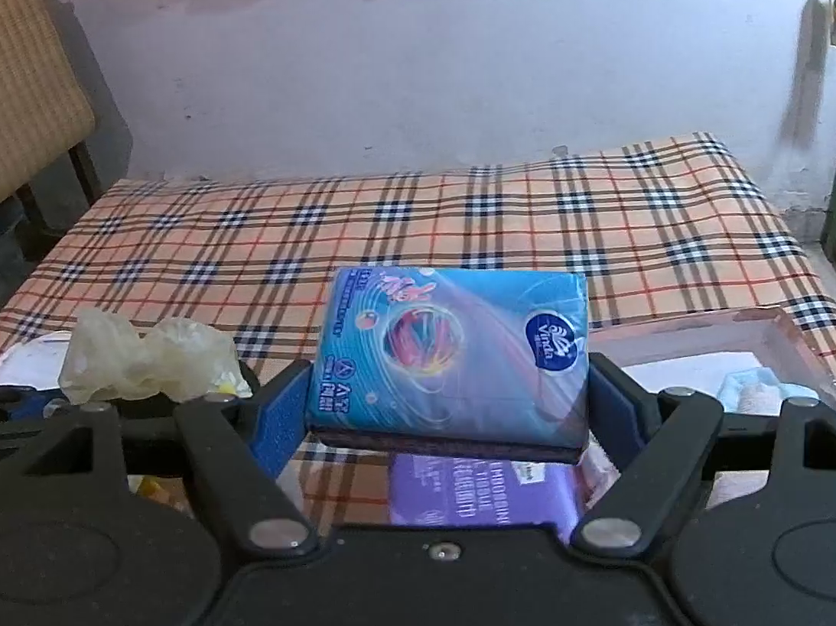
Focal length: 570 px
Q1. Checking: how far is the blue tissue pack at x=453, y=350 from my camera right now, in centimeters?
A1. 12.9

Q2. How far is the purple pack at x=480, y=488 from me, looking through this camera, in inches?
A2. 10.3

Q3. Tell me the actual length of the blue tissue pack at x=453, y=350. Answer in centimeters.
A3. 6.4

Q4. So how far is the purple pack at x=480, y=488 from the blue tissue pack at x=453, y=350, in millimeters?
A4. 167

